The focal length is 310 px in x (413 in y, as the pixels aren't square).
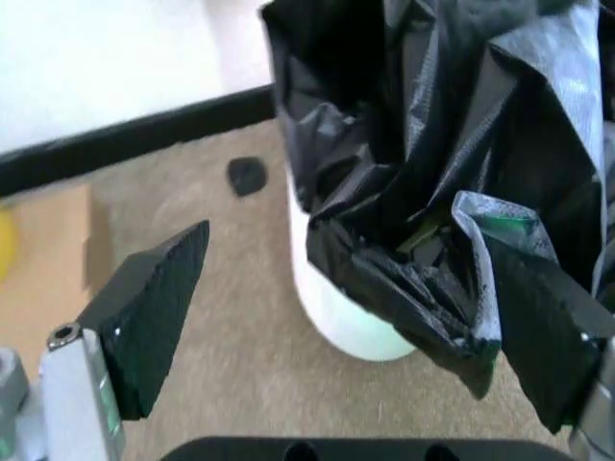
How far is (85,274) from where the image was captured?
0.356m

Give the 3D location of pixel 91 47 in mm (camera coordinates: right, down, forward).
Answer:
(-272, -179, 393)

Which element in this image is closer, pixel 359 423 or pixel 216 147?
pixel 359 423

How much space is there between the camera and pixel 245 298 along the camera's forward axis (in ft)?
1.345

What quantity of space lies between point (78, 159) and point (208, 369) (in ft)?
1.072

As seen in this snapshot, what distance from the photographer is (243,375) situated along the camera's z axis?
0.369 m

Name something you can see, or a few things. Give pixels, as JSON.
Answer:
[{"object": "bag", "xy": [432, 192]}]

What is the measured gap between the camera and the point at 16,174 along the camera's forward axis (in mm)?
452

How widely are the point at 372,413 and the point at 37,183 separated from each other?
0.541m

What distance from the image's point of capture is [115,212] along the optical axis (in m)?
0.458

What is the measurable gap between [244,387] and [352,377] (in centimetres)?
12.8

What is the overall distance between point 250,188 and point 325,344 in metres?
0.216

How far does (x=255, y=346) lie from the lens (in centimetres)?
38.4

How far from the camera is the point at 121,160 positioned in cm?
49.8

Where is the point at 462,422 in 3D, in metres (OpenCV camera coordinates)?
(0.182, 0.163, 0.359)

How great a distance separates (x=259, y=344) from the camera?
0.385 meters

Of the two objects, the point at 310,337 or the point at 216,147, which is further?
the point at 216,147

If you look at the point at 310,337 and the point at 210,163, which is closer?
the point at 310,337
